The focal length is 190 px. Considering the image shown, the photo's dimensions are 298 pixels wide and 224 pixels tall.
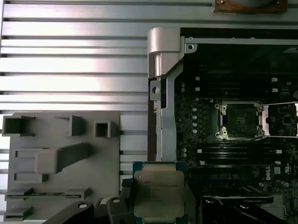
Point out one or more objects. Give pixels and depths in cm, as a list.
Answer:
- small square silvery-topped cpu [158,193]: 15.1 cm

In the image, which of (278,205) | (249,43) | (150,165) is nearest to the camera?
(150,165)

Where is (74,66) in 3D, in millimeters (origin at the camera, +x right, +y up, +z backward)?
(-154, 100, -385)

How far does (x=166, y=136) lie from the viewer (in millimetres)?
203

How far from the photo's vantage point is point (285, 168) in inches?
13.72

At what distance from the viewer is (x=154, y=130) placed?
35.5cm

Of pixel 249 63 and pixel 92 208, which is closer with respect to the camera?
pixel 92 208

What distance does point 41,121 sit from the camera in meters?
0.370

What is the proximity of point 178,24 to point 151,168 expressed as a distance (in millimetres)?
344

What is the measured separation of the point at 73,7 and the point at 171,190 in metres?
0.423

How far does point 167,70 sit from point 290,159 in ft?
1.042

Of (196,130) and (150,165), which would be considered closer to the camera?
(150,165)

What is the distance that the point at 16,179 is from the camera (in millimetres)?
350

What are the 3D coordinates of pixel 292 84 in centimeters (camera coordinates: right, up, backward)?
(28.7, 5.8, -36.2)

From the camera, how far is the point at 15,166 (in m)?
0.359

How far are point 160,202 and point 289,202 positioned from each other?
0.334 meters

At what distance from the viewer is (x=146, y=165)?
0.512ft

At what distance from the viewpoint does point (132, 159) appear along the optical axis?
370mm
